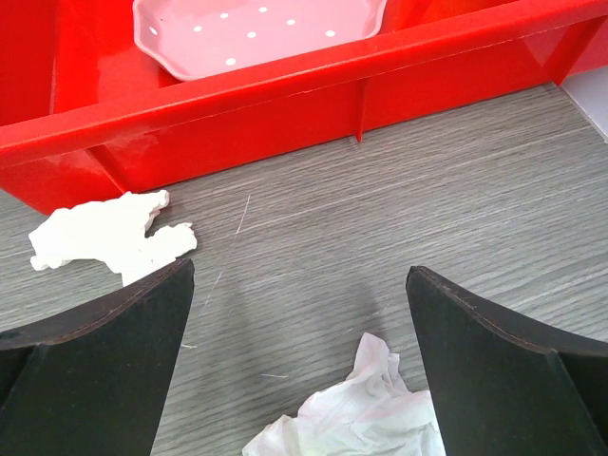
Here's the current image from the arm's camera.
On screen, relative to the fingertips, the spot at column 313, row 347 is lower.
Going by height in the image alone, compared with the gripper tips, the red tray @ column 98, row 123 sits higher.
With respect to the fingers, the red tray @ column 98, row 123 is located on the left.
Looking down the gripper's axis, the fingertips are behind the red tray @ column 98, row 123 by 5 cm.
